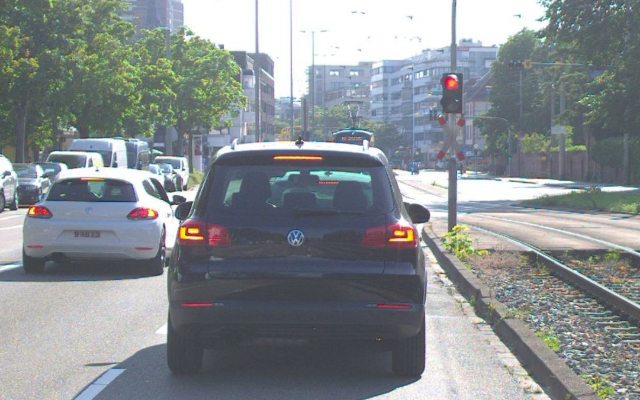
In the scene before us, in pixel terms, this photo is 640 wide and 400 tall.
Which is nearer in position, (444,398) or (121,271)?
(444,398)

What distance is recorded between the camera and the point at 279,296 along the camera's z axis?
13.5 m

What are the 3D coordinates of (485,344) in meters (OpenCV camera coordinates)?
(1.40, 1.21, 17.07)

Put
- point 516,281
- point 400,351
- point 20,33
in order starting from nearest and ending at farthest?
point 400,351
point 516,281
point 20,33

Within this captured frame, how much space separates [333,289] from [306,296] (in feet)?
0.62

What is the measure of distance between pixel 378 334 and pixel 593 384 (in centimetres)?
154

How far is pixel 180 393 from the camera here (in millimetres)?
13071

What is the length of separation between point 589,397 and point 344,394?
5.23 feet

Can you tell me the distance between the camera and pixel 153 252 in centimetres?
2590

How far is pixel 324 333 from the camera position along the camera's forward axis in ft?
44.7

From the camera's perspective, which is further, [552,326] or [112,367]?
[552,326]

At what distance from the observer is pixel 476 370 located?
1486 cm

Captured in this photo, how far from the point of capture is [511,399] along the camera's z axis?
1306 centimetres

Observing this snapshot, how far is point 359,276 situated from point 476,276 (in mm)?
12530

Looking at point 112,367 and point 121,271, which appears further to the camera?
point 121,271

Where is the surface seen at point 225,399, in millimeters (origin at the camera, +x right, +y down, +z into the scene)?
(-588, 1240, 12695)

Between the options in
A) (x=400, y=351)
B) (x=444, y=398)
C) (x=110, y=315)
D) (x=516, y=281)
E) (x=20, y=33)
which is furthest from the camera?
(x=20, y=33)

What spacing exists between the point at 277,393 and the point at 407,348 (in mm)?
1321

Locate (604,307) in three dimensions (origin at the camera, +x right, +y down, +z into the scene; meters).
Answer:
(2.96, 1.12, 21.01)

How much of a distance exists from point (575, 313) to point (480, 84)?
56.0 feet

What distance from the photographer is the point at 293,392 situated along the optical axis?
13157mm

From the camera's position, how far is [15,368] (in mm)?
14343

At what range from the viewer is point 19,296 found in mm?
21427
